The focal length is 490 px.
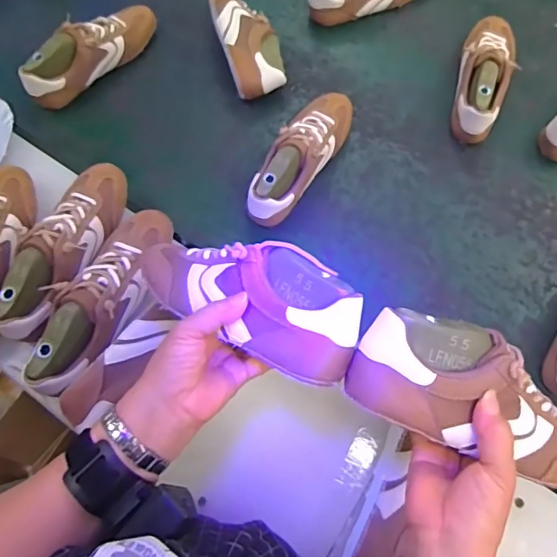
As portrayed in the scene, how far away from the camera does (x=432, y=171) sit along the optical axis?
2.331 feet

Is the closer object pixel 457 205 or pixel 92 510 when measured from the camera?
pixel 92 510

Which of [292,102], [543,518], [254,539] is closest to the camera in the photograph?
[254,539]

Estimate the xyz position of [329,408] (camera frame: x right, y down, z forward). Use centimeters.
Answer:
(6.3, 15.0, 59.1)

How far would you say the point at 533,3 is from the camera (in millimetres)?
798

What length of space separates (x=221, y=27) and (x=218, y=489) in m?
0.64

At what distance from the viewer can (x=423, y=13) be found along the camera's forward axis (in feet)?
2.67

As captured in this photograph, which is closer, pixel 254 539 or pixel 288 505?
pixel 254 539

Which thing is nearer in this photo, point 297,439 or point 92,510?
point 92,510

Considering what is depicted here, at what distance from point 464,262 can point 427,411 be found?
0.36 meters

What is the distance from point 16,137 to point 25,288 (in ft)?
0.96

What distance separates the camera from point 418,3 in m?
0.82

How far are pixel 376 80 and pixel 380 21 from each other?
0.459ft

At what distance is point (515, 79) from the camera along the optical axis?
74.6cm

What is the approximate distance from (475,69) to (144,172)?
52.5 centimetres

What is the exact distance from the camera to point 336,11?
77.2cm

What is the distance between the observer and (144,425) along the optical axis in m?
0.37

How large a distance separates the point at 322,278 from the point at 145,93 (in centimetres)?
56.1

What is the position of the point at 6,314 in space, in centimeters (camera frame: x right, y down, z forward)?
(-29.3, 3.5, 55.3)

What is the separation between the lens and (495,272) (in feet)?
2.20

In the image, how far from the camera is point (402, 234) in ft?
2.23

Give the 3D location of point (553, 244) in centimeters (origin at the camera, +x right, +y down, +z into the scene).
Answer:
(39.4, -5.1, 67.2)

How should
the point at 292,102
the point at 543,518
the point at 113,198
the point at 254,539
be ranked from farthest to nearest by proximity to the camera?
the point at 292,102 > the point at 113,198 > the point at 543,518 > the point at 254,539
